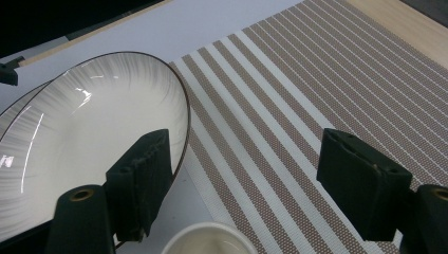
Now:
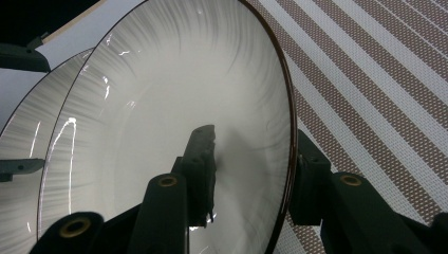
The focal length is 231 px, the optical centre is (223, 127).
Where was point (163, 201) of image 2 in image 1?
on the gripper
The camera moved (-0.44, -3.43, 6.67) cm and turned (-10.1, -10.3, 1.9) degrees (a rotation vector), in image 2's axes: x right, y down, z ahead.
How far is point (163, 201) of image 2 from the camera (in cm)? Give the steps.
In image 1: it moves with the camera, so can't triangulate
Depth: about 6.3 cm
